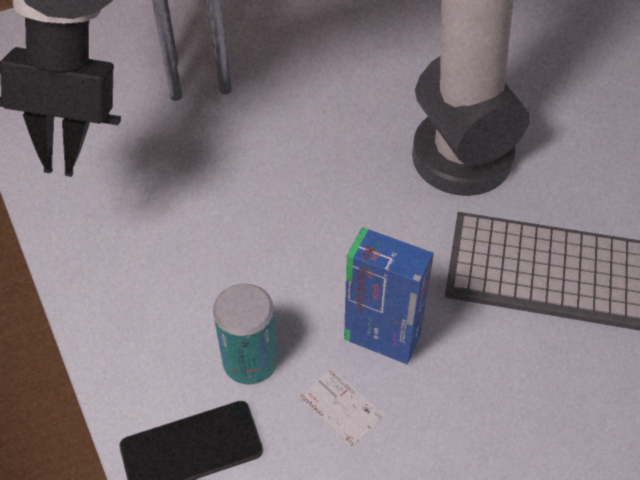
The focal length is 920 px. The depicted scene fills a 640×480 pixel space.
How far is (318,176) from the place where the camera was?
1.265m

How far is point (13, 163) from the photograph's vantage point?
128.2cm

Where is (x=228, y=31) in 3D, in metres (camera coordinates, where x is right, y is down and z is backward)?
(-0.142, -0.324, -1.438)

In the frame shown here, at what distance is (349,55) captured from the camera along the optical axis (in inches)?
55.33

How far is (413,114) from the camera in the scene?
4.371ft

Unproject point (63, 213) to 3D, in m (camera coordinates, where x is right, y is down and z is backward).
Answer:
(-0.341, -0.035, -1.230)

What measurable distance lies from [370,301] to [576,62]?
0.602 metres

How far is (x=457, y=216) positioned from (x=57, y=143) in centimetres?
56.8

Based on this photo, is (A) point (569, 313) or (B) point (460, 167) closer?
(A) point (569, 313)

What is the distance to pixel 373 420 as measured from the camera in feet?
3.449

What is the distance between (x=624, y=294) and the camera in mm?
1130

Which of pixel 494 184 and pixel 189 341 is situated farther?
pixel 494 184

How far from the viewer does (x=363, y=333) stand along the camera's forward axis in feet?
3.547

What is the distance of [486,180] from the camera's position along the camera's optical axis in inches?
47.99

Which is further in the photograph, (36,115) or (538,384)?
(538,384)

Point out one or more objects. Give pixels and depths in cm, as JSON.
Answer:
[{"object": "can", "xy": [246, 333], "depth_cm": 98.3}, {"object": "keyboard", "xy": [545, 270], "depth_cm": 115.1}]

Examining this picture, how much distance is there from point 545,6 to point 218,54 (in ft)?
1.777

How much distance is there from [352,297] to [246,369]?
5.73 inches
